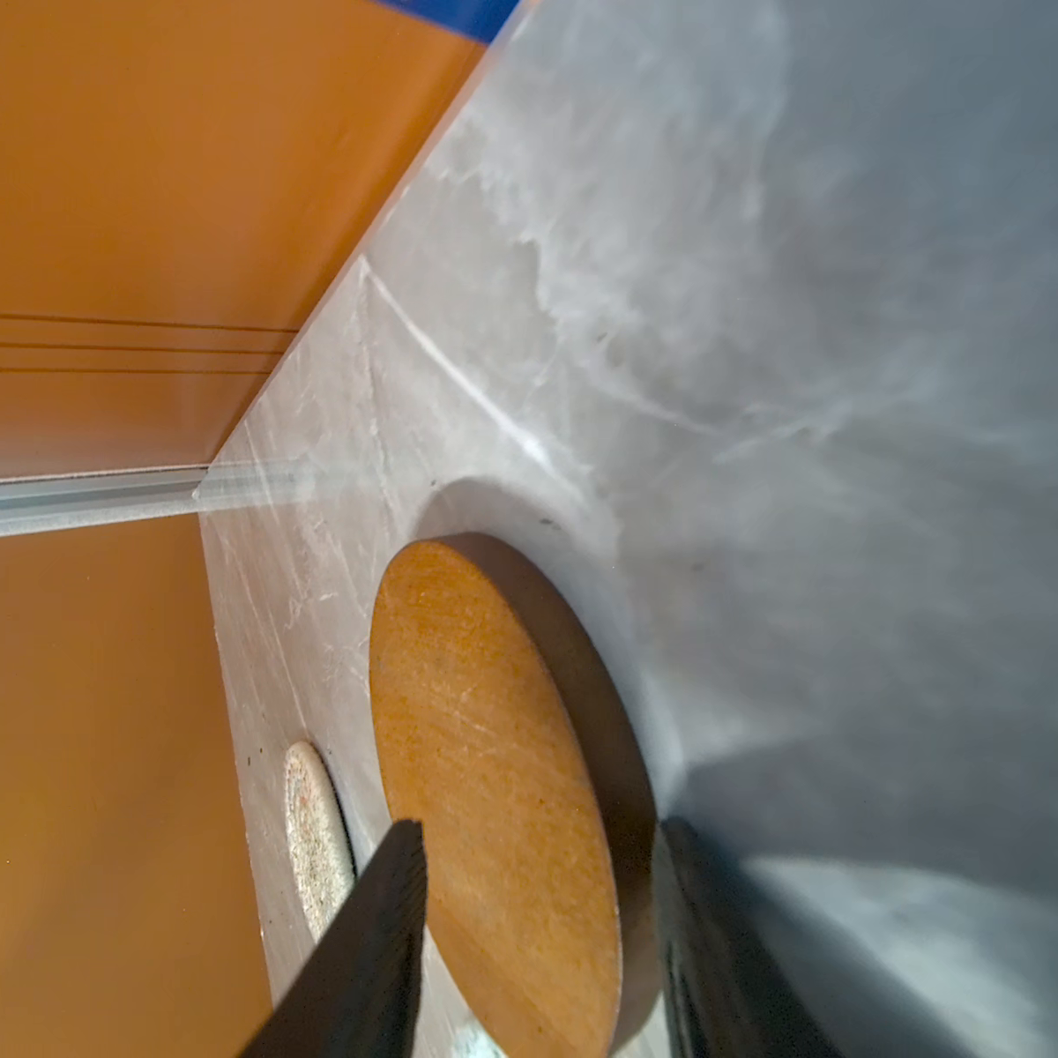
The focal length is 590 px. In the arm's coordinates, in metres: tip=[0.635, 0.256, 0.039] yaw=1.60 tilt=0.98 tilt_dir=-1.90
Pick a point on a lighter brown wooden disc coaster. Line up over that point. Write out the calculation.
Lighter brown wooden disc coaster: pixel (508, 751)
Spot straight below the gripper: (580, 831)
Offset right in the image ≈ -0.022 m
Offset up in the image ≈ 0.004 m
Image right, in the arm's axes = (cos(yaw), sin(yaw)) = (cos(1.60), sin(1.60)) = (-0.029, 1.000)
Image up, in the arm's axes = (-sin(yaw), cos(yaw)) = (-1.000, -0.029)
Move = offset right · image right + offset up · image up = -0.022 · (-0.029, 1.000) + 0.004 · (-1.000, -0.029) = (-0.003, -0.022) m
Goal = tip + move = (0.635, 0.256) + (-0.003, -0.022) = (0.632, 0.234) m
Distance to move = √((-0.003)² + (-0.022)²) = 0.022 m
Lined up already (within 0.02 m)? 0.022 ≥ 0.02, so no
